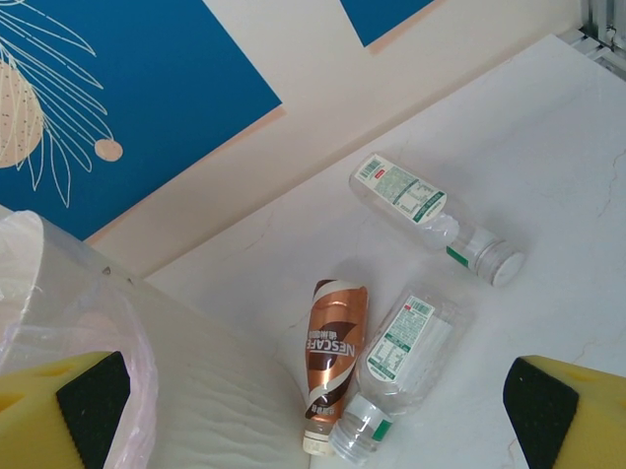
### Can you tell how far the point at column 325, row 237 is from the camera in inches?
20.6 in

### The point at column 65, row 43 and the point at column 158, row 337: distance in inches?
14.4 in

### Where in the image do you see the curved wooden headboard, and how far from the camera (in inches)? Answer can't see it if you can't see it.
can't see it

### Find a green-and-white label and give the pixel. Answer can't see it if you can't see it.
column 400, row 358

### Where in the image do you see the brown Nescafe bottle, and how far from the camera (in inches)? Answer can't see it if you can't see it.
column 331, row 352, 14.6 in

